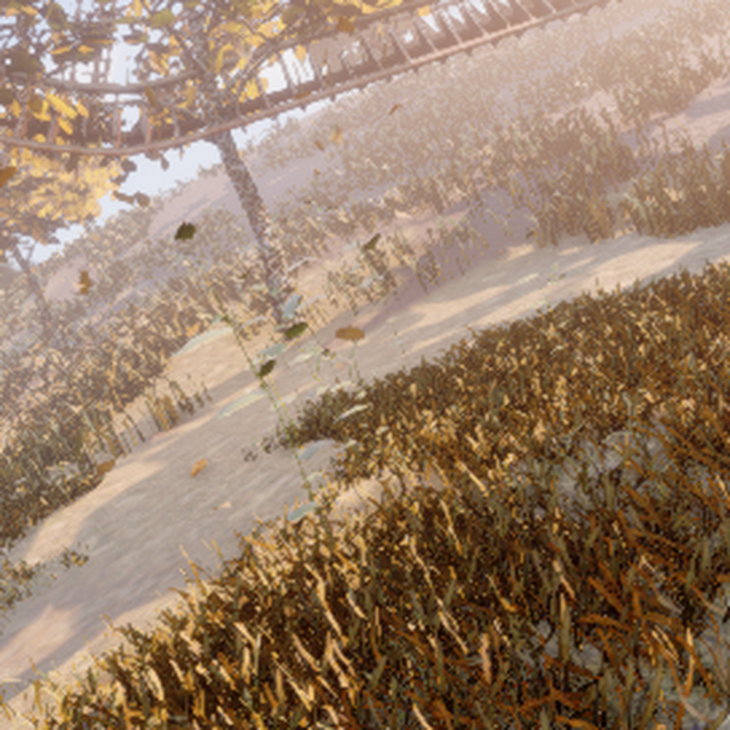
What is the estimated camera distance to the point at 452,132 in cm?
4419

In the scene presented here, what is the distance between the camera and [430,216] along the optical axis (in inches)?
1236

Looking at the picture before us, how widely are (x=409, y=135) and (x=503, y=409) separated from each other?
1742 inches

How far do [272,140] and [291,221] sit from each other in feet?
124

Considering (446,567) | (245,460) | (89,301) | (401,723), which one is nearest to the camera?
(401,723)

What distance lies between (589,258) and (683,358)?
11.0 m

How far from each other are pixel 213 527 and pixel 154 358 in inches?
774

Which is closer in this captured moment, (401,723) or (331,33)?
(401,723)

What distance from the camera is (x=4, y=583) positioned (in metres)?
13.2

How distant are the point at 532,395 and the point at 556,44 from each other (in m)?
55.9

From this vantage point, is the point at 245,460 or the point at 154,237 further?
the point at 154,237

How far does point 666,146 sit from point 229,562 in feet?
62.3

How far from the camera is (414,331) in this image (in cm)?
1904

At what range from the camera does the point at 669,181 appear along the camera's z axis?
21.9 m

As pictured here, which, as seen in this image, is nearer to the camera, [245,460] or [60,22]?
[245,460]

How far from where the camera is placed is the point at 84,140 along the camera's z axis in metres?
25.2

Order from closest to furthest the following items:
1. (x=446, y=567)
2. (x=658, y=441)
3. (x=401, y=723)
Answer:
1. (x=401, y=723)
2. (x=446, y=567)
3. (x=658, y=441)

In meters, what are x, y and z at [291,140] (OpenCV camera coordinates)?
(-5.85, -18.26, 69.25)

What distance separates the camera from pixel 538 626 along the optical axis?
16.0ft

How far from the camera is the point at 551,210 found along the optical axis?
2302 centimetres

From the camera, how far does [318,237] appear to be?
3768 cm

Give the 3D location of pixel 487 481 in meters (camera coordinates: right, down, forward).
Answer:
(1.08, 1.00, 7.47)

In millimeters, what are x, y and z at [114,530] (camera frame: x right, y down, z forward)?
(-3837, 2512, 13416)
